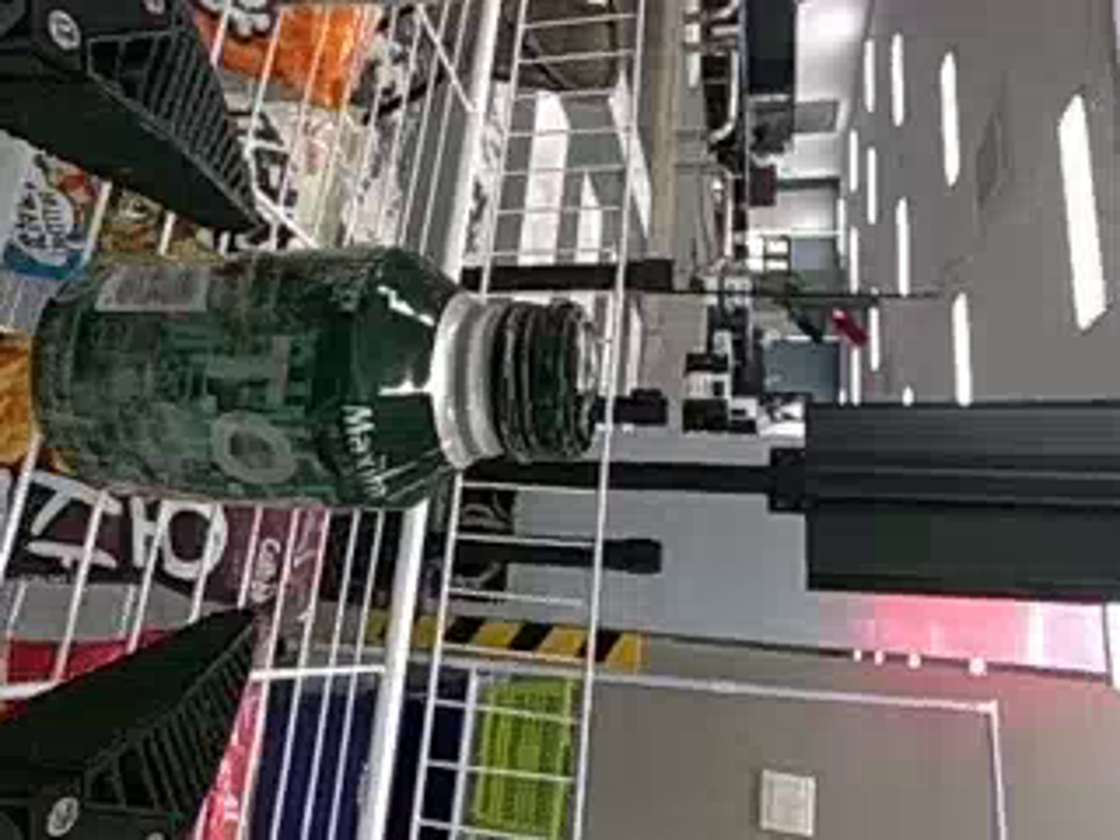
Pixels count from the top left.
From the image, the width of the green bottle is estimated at 6 cm.
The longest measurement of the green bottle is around 13 cm.
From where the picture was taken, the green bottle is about 16 cm away.
